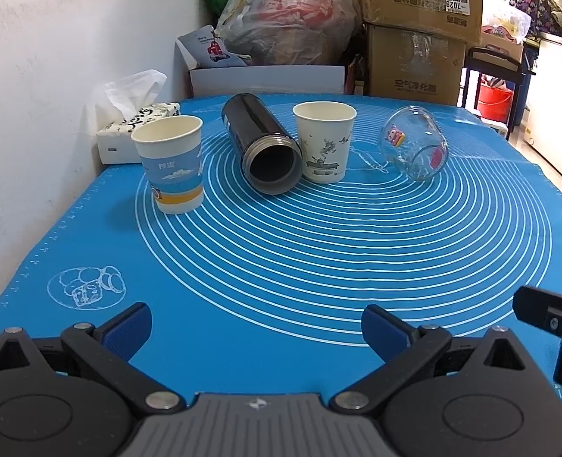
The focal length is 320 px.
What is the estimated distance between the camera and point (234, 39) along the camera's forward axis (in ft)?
2.261

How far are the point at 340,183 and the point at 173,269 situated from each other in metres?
0.208

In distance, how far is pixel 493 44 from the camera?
2.053 ft

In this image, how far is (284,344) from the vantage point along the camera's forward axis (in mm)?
201

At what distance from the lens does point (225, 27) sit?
2.322 ft

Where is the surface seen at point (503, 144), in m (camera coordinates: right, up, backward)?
(0.419, 0.155, -0.482)

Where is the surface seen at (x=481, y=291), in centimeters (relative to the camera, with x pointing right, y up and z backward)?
(16.8, -5.1, -22.7)

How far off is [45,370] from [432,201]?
364 millimetres

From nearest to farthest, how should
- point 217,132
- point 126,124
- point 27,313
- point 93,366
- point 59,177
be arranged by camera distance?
point 93,366 < point 27,313 < point 59,177 < point 126,124 < point 217,132

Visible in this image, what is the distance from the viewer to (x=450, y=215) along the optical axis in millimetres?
311

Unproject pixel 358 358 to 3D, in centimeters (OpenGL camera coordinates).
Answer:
(5.1, -8.3, -19.0)

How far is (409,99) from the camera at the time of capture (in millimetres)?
723

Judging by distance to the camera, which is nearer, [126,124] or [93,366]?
[93,366]

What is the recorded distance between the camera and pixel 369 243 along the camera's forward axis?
0.279 meters

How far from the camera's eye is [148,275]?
249 millimetres

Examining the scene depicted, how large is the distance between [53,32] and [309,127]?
0.347 meters

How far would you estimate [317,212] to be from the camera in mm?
318

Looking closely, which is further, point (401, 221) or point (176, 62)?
point (176, 62)

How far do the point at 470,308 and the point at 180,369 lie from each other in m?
0.215

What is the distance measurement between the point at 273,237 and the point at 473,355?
226mm

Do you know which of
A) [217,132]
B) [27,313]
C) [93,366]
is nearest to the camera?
[93,366]

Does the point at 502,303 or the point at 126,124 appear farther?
the point at 126,124

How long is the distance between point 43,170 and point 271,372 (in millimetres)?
344
